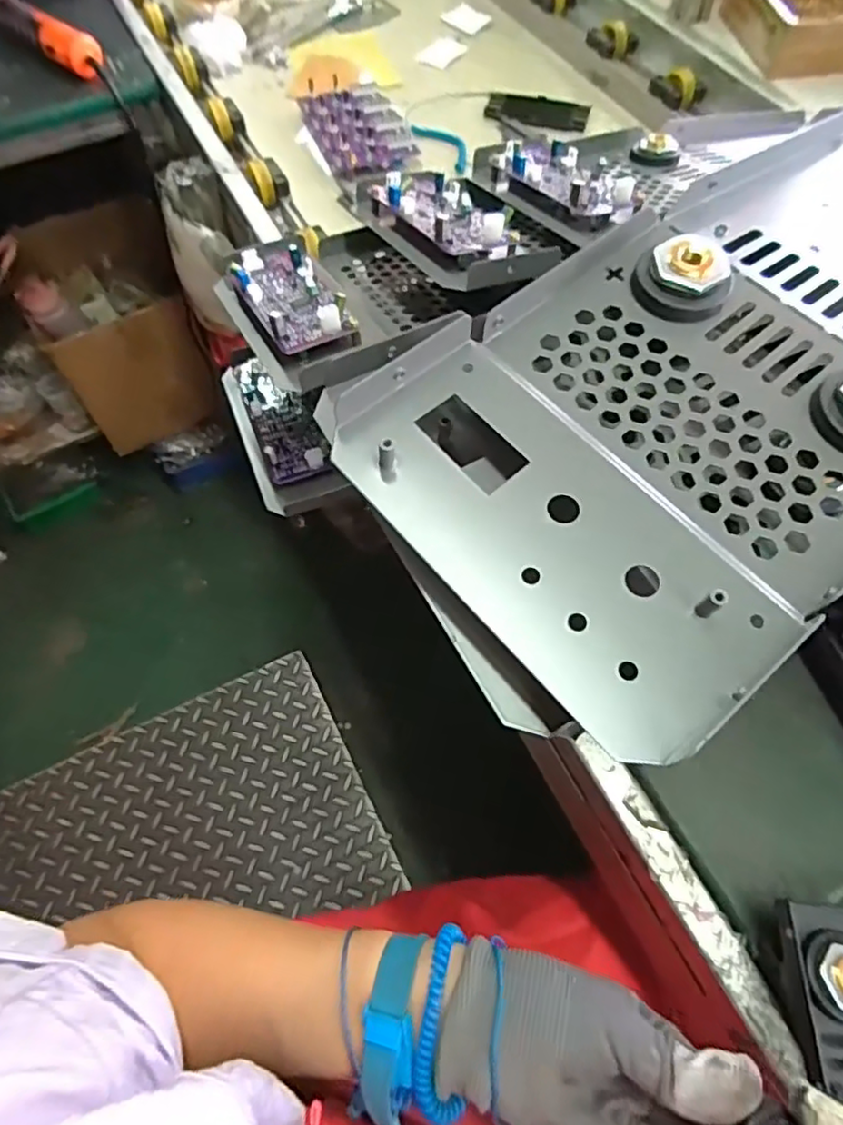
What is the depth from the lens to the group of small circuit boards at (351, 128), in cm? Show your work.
Opposite edges: (315, 144), (409, 124)
Real size parallel to the image plane: about 12.4 cm
Apparent size = sqrt((409 - 315)^2 + (144 - 124)^2) = 96 px
Focal length: about 620 px
Distance from the camera = focal length * real size / apparent size = 620 * 12.4 / 96 = 80.1 cm
